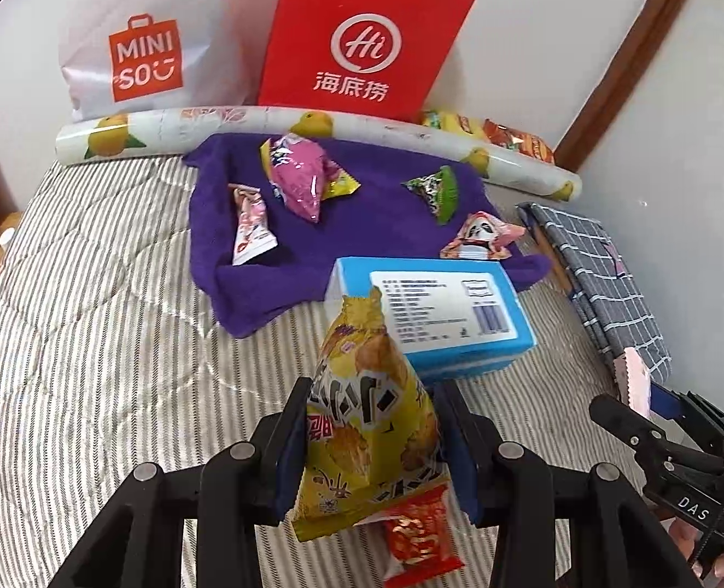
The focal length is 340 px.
**depth of pixel column 466, row 272
Use centimetres. Round it. Reply in plain English.**
27 cm.

**How far does the camera sit from pixel column 104, row 194 in centimetres? Round it. Reply in plain English.**
It's about 27 cm away.

**Can you tell me whether pixel column 350, row 500 or pixel column 533, row 327 is closer to the camera? Reply in plain English.**
Pixel column 350, row 500 is nearer the lens.

**What's the depth of pixel column 368, row 46 in this frame in centimetres? Round it. Reply in plain English.**
Somewhere near 33 cm.

